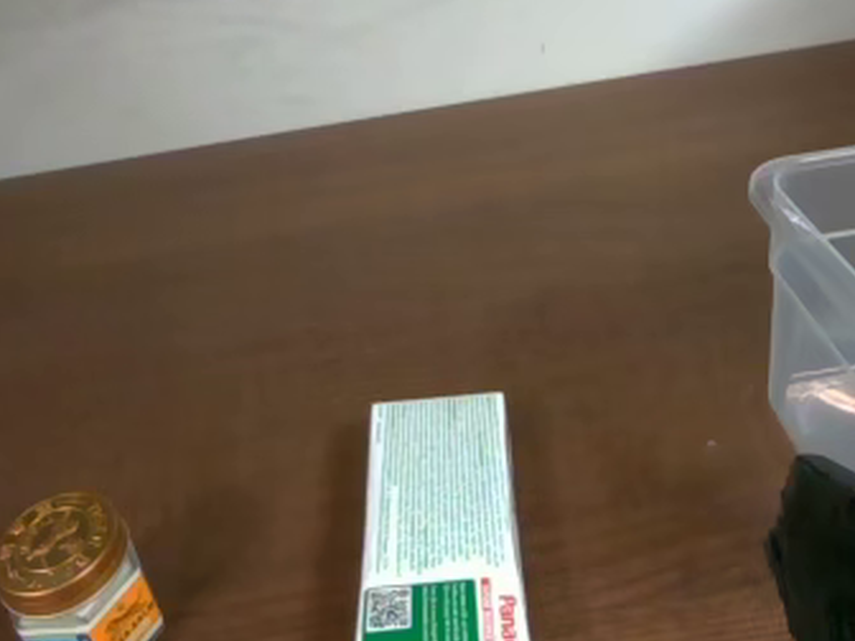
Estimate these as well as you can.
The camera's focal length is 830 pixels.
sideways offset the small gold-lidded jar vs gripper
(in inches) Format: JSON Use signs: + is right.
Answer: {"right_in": -3.6}
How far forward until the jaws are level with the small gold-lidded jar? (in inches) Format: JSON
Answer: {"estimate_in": 3.8}
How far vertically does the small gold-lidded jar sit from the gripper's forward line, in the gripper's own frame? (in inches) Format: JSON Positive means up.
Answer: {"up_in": -5.0}
